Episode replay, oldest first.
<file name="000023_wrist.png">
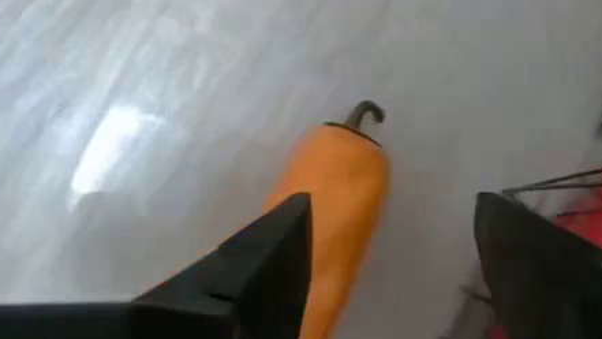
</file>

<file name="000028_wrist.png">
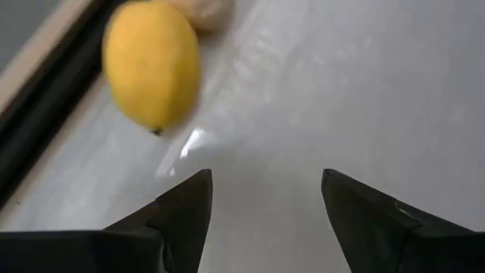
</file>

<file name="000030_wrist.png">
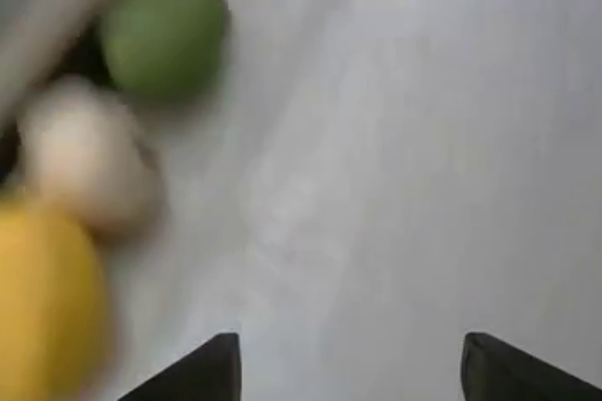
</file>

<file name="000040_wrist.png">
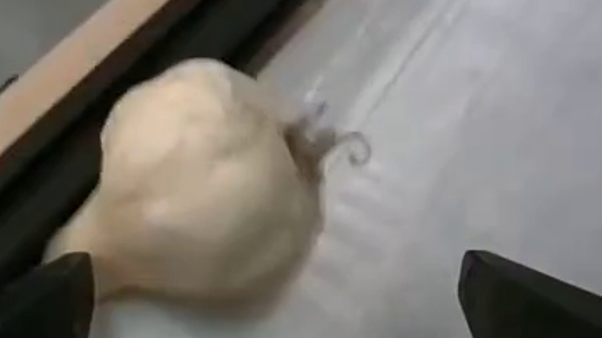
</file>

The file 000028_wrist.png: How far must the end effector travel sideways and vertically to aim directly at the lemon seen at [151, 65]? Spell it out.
left by five centimetres / up by five centimetres
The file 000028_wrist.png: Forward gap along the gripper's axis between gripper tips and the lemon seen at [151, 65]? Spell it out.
two centimetres
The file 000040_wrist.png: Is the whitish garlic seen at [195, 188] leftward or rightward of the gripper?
left
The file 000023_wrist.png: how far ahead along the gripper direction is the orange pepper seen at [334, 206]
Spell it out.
four centimetres
